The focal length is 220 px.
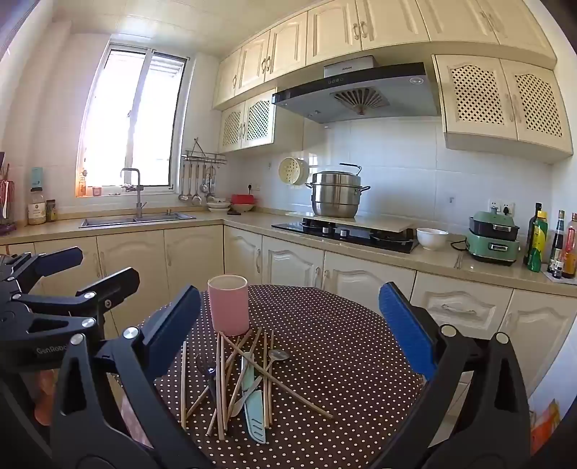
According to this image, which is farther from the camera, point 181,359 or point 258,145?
point 258,145

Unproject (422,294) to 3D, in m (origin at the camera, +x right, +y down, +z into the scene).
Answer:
(0.484, 0.266, 0.681)

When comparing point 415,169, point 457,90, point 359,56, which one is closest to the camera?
point 457,90

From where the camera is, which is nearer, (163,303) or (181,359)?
(181,359)

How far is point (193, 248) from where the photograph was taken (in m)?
1.339

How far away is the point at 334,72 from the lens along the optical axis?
1.046 m

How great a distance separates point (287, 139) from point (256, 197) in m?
0.750

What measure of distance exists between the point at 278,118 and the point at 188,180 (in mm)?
955

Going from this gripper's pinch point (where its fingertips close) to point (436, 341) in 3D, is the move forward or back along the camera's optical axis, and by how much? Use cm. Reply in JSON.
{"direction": "back", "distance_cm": 6.8}

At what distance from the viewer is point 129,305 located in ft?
3.326

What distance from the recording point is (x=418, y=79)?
0.683 m

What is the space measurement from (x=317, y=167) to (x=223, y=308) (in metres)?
1.422

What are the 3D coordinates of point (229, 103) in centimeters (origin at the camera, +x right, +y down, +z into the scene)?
(-54.6, -106.7, 174.6)

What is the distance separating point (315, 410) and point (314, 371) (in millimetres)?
89

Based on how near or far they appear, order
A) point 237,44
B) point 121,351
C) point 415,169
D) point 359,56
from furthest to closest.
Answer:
point 237,44
point 415,169
point 359,56
point 121,351

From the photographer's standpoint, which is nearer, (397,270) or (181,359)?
(181,359)

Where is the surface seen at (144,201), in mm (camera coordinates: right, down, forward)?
(-1190, -170, 1532)

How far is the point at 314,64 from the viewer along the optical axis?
106.7 centimetres

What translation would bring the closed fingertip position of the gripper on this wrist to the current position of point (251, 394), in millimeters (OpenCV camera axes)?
(-58, 216, 121)

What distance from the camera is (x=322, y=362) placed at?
0.339 meters

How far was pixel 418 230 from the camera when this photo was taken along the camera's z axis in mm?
882

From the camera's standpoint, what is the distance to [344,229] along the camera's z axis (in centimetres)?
102.0

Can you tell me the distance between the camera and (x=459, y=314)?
1.887 feet

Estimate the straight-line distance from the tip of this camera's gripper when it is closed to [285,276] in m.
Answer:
1.039

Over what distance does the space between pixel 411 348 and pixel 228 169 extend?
2197 millimetres

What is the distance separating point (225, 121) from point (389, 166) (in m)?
1.513

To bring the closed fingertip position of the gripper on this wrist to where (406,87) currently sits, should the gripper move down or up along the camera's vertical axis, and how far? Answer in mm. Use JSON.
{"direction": "up", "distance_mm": 662}
